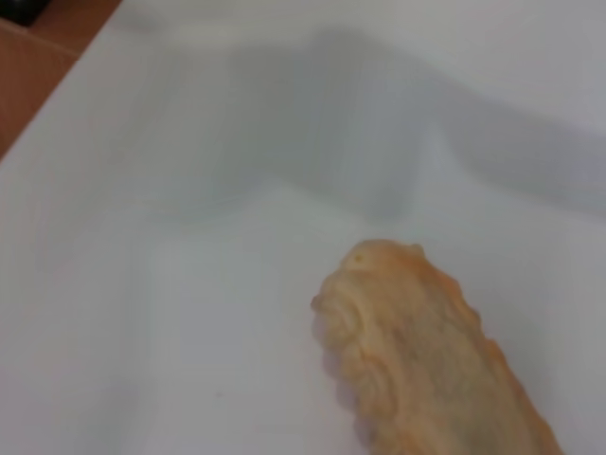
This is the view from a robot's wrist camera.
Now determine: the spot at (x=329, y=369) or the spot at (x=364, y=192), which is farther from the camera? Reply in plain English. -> The spot at (x=364, y=192) is deeper.
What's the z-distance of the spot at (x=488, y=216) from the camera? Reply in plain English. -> 11.0 inches from the camera.
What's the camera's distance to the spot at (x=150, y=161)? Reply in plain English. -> 9.8 inches from the camera.
